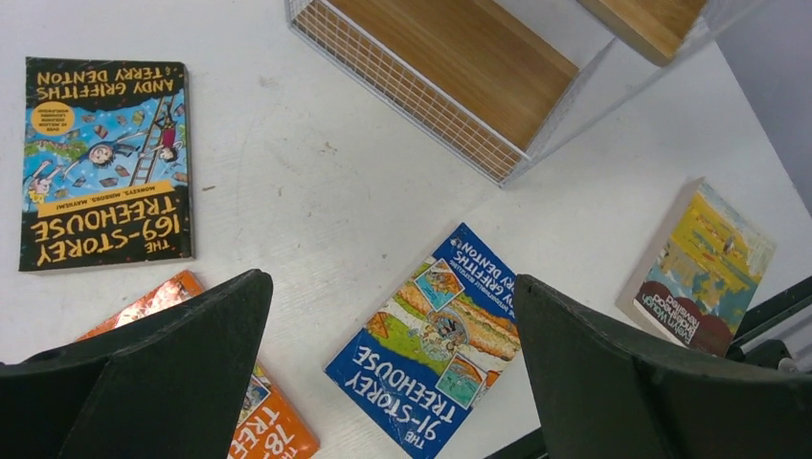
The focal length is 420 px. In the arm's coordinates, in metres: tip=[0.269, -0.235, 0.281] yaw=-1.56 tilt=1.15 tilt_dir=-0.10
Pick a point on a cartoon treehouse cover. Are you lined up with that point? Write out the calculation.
Cartoon treehouse cover: pixel (105, 163)
Where the gripper would land if it went straight down: (337, 317)
Gap right in the picture ≈ -0.215 m
Gap up in the picture ≈ 0.132 m
Picture right, in the arm's axes = (cos(yaw), sin(yaw)) = (cos(-1.56), sin(-1.56)) = (0.011, -1.000)
Picture up, in the arm's axes = (-sin(yaw), cos(yaw)) = (1.000, 0.011)
Move = gap right * picture right + gap up * picture up = -0.215 * (0.011, -1.000) + 0.132 * (1.000, 0.011) = (0.130, 0.216) m
Target = tip + move = (0.269, -0.235) + (0.130, 0.216) = (0.399, -0.019) m
Distance to move = sqrt(0.130^2 + 0.216^2) = 0.252 m
Lined up (within 0.02 m)? 0.252 >= 0.02, so no
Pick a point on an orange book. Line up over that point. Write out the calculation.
Orange book: pixel (272, 435)
Where the gripper would land if it went straight down: (337, 317)
Gap right in the picture ≈ -0.052 m
Gap up in the picture ≈ -0.100 m
Picture right, in the arm's axes = (cos(yaw), sin(yaw)) = (cos(-1.56), sin(-1.56)) = (0.011, -1.000)
Picture up, in the arm's axes = (-sin(yaw), cos(yaw)) = (1.000, 0.011)
Move = gap right * picture right + gap up * picture up = -0.052 * (0.011, -1.000) + (-0.100) * (1.000, 0.011) = (-0.101, 0.051) m
Target = tip + move = (0.269, -0.235) + (-0.101, 0.051) = (0.168, -0.184) m
Distance to move = sqrt((-0.101)^2 + 0.051^2) = 0.113 m
Lined up to begin with (within 0.02 m)? 0.113 >= 0.02, so no
